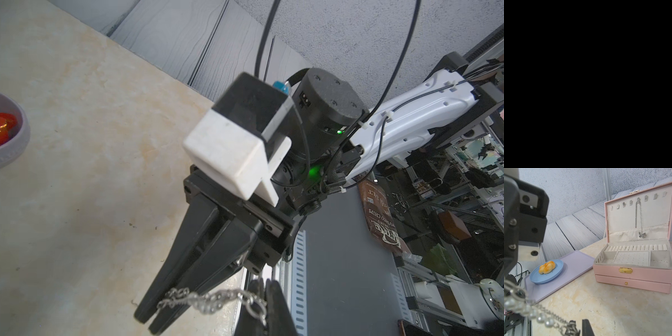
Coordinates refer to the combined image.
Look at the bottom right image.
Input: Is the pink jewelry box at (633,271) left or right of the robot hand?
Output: right
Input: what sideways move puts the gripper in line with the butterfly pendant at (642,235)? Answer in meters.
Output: right: 0.249 m
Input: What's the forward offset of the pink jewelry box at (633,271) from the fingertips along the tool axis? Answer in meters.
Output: 0.193 m
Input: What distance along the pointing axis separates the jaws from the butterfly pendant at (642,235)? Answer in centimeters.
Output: 34.1 cm
